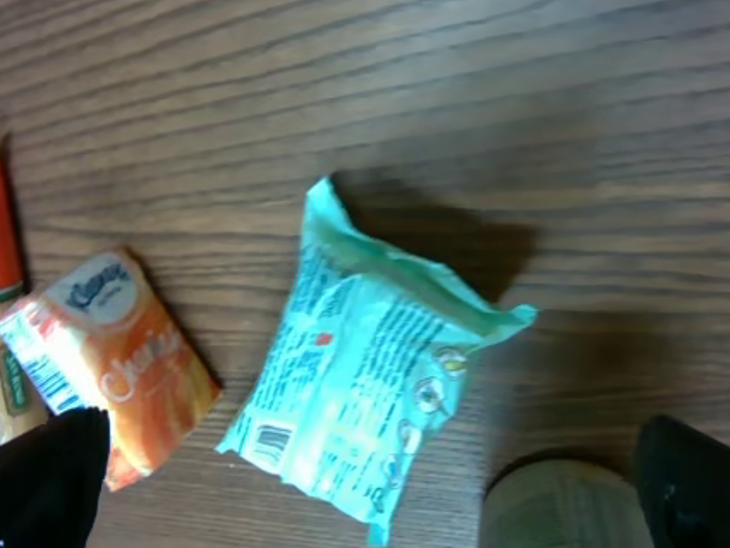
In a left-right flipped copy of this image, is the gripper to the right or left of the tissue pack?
Left.
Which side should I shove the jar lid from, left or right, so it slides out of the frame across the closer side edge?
Left.
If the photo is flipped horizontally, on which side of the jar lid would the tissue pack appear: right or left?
Right.
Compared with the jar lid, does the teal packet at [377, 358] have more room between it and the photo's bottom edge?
Yes.
